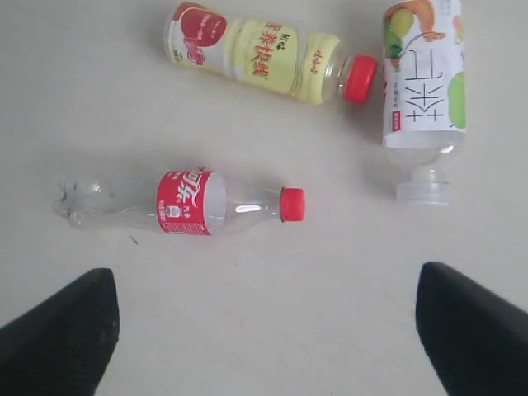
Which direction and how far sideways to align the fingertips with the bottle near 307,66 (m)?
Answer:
0.04 to the right
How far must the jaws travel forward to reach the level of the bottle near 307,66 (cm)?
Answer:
26
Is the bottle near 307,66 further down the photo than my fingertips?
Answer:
no
